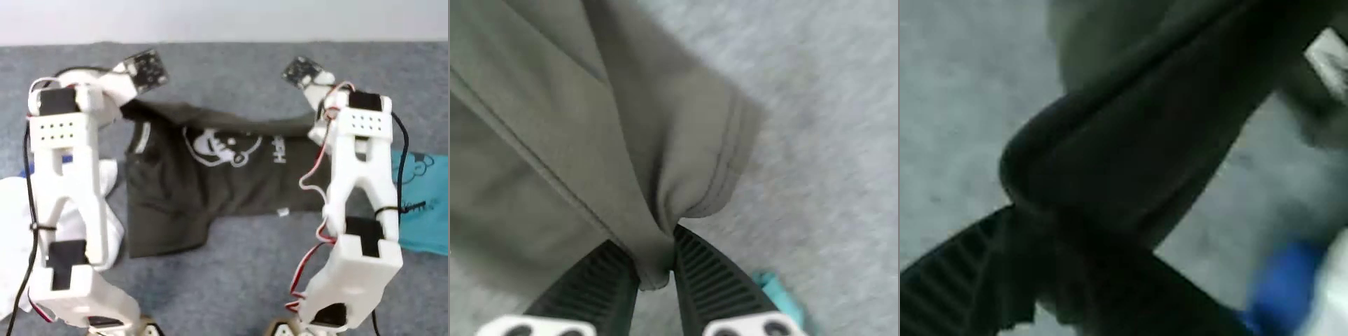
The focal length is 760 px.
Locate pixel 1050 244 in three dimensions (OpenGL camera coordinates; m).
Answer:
(-0.012, -0.013, -0.127)

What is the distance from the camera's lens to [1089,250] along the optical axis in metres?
0.119

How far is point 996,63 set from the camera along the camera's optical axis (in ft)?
1.016

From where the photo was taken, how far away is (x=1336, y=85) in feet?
0.715

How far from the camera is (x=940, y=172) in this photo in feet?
1.107

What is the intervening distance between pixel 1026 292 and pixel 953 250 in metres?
0.015

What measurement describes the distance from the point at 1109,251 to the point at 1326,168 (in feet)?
0.480

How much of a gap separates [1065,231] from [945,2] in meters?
0.221

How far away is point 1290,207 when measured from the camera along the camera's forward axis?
0.257 meters

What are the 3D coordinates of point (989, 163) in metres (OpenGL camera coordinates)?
(-0.057, 0.002, -0.322)

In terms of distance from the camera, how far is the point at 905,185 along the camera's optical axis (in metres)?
0.351

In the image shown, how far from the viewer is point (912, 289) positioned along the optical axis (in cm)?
10.7

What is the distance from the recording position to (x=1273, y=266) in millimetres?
239

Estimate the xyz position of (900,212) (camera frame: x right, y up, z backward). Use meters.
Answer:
(-0.104, -0.021, -0.355)

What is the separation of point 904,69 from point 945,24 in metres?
0.033

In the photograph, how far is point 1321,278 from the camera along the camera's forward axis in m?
0.239

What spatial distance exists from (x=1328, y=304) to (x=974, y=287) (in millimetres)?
156
